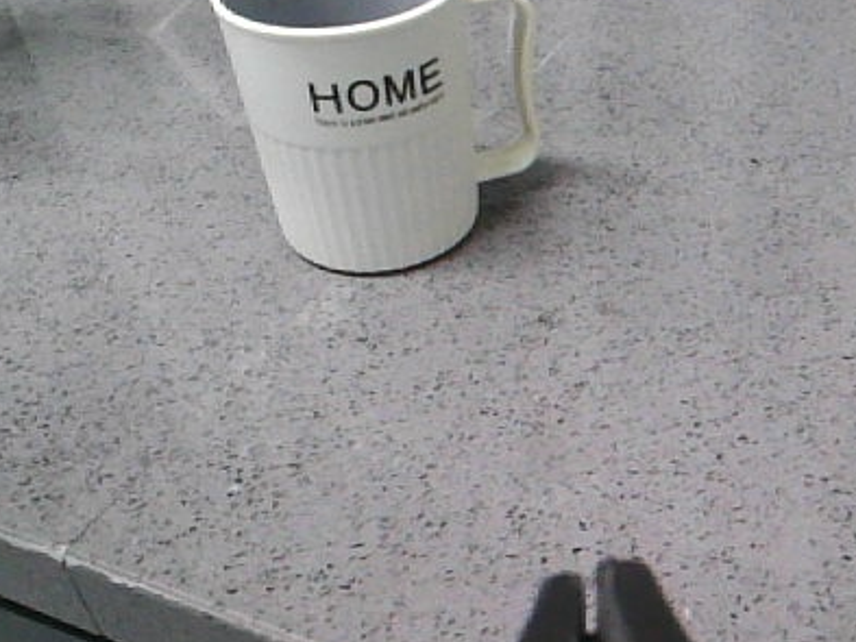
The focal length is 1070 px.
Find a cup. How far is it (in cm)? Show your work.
Pixel: (327, 9)
Opposite edges: (254, 133), (532, 47)
Size in pixels = sqrt((532 - 254)**2 + (133 - 47)**2) = 291 px
Actual size ~ 10.6 cm
Depth = focal length * actual size / size in pixels = 1070 * 10.6 / 291 = 39.0 cm
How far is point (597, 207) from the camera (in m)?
0.427
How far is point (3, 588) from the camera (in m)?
0.328
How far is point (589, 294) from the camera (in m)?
0.385
